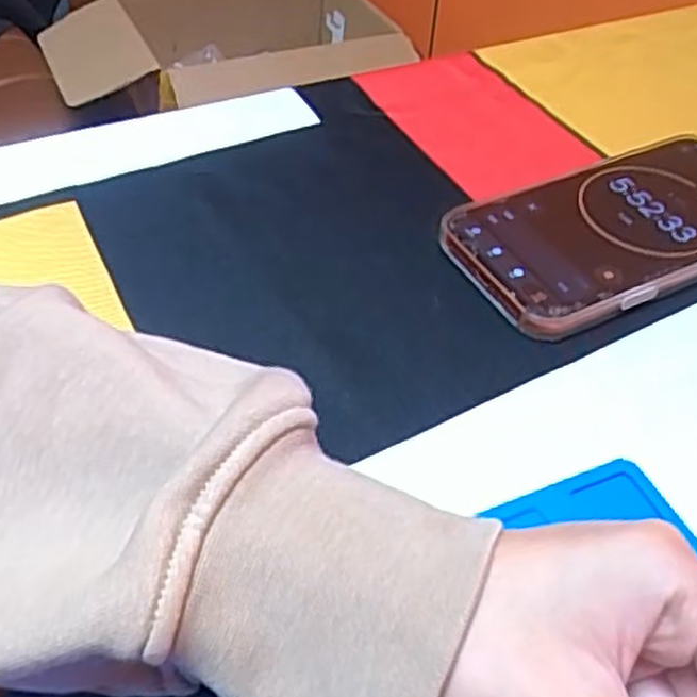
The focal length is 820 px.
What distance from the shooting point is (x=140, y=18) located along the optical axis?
99.9 cm

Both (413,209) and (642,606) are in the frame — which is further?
(413,209)

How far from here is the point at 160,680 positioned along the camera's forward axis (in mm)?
218

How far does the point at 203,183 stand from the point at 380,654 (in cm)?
26.5

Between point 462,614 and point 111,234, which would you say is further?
point 111,234

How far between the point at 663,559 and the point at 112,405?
0.473 feet

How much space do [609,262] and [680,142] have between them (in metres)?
0.113

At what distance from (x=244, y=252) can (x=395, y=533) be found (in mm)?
187

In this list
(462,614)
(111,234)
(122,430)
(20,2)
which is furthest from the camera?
(20,2)

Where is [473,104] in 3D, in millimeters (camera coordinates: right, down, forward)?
(70, -138, 455)

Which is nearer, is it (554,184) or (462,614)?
(462,614)

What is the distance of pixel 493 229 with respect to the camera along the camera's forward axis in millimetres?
365

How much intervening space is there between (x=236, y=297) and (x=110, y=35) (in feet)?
2.254

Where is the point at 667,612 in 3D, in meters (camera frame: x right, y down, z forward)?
(0.073, 0.060, 0.191)

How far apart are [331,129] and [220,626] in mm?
309

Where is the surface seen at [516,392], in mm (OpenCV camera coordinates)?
(64, 16, 312)

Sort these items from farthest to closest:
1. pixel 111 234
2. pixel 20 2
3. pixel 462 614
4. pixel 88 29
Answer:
pixel 20 2
pixel 88 29
pixel 111 234
pixel 462 614

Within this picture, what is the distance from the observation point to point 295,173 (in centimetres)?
40.7

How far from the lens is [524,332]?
329mm

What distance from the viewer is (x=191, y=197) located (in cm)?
38.4

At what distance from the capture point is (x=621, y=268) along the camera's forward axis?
1.143 ft

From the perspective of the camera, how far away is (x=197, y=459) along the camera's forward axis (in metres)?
0.201

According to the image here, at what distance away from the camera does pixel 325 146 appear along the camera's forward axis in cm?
42.8
